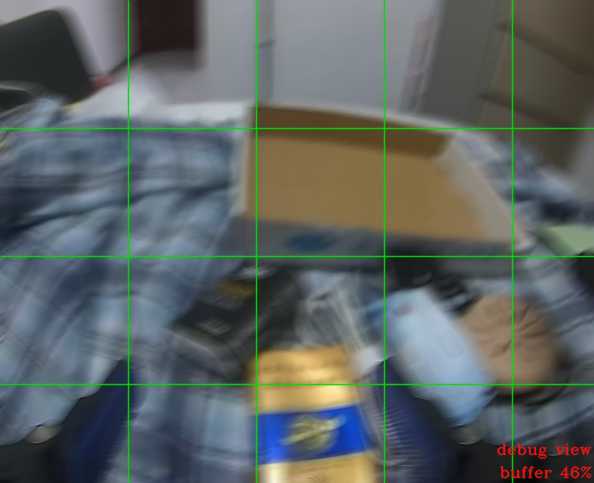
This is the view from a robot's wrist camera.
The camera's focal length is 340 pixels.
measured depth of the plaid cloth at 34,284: 175 mm
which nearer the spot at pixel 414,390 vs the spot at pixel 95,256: the spot at pixel 414,390
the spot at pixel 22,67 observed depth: 572 mm
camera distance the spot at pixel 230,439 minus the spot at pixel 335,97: -1240 mm
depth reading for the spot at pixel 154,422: 135 mm
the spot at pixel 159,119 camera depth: 297 mm
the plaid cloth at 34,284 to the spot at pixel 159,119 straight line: 194 mm
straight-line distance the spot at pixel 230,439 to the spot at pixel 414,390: 104 mm
